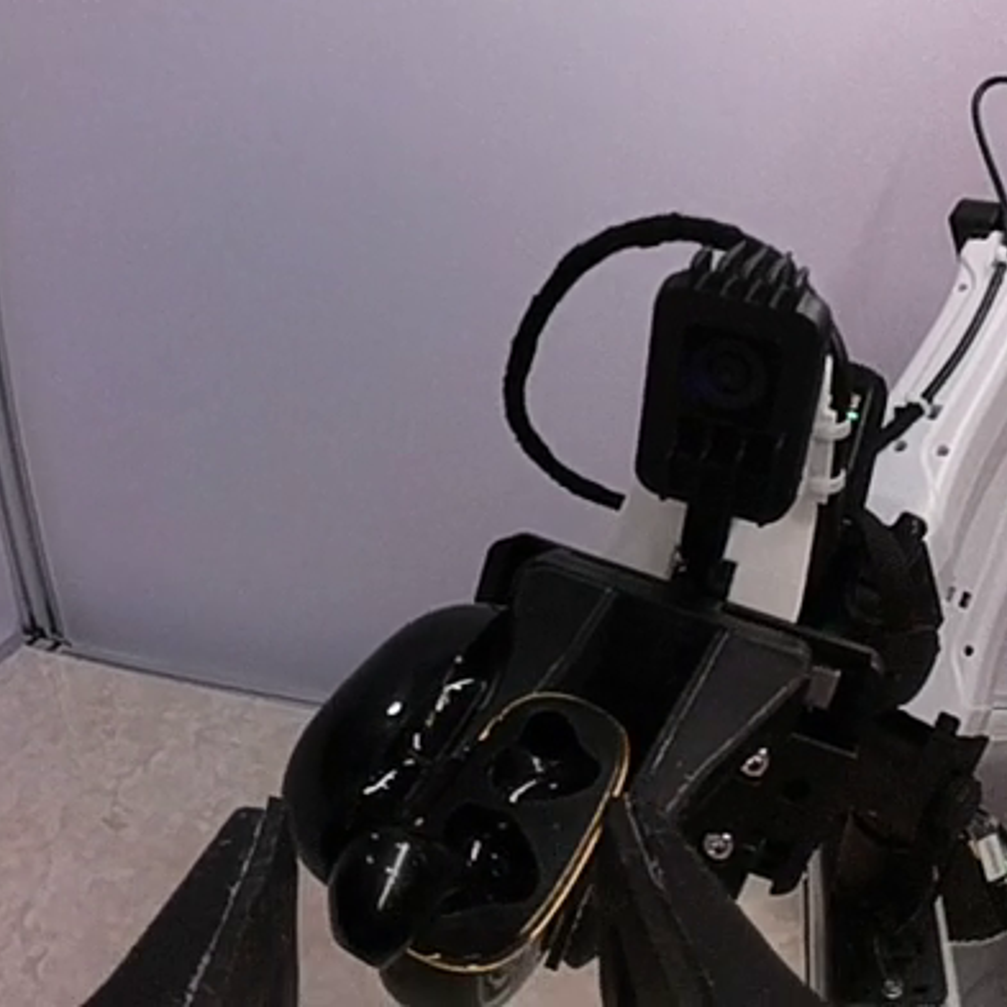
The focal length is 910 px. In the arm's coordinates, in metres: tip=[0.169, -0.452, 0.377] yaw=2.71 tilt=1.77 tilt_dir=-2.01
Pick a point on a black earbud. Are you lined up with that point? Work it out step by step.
Black earbud: at (380, 882)
Going straight down, the gripper lands at: (449, 920)
Gap right in the picture ≈ -0.008 m
Gap up in the picture ≈ 0.002 m
Picture right, in the arm's axes = (cos(yaw), sin(yaw)) = (cos(2.71), sin(2.71)) = (-0.908, 0.418)
Picture up, in the arm's axes = (-sin(yaw), cos(yaw)) = (-0.418, -0.908)
Move = gap right · picture right + gap up · picture up = -0.008 · (-0.908, 0.418) + 0.002 · (-0.418, -0.908) = (0.006, -0.005) m
Goal = tip + move = (0.169, -0.452) + (0.006, -0.005) = (0.175, -0.457) m
Distance to move = √(0.006² + (-0.005)²) = 0.008 m
Lined up (within 0.02 m)? 0.008 < 0.02, so yes
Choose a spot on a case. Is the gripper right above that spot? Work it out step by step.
Case: at (511, 795)
Going straight down, the gripper lands at: (449, 920)
Gap right in the picture ≈ 0.009 m
Gap up in the picture ≈ 0.024 m
Picture right, in the arm's axes = (cos(yaw), sin(yaw)) = (cos(2.71), sin(2.71)) = (-0.908, 0.418)
Picture up, in the arm's axes = (-sin(yaw), cos(yaw)) = (-0.418, -0.908)
Move = gap right · picture right + gap up · picture up = 0.009 · (-0.908, 0.418) + 0.024 · (-0.418, -0.908) = (-0.018, -0.018) m
Goal = tip + move = (0.169, -0.452) + (-0.018, -0.018) = (0.151, -0.470) m
Distance to move = √((-0.018)² + (-0.018)²) = 0.025 m
Lined up (within 0.02 m)? 0.025 ≥ 0.02, so no
